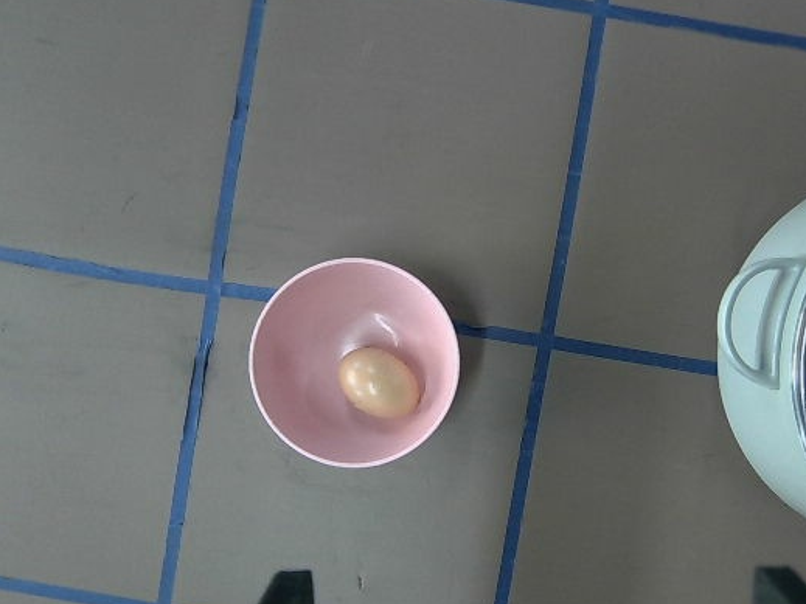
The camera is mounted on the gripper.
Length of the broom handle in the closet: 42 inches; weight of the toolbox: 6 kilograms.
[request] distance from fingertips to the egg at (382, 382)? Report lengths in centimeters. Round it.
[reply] about 33 cm
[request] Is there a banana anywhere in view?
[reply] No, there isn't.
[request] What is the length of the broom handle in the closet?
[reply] The broom handle is 42 inches long.
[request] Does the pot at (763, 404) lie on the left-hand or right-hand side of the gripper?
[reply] right
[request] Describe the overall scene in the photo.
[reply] A pink bowl holding a pale, egg-shaped object sits on a grey surface marked with a grid of blue lines. Part of a round, whitish container with a handle is visible at the right edge. Dark gripper tips show at the bottom of the picture.
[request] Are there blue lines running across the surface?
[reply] Yes, there are.
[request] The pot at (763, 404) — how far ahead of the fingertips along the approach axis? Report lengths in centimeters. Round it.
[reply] about 26 cm
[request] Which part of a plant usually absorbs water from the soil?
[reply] The roots usually absorb water from the soil.
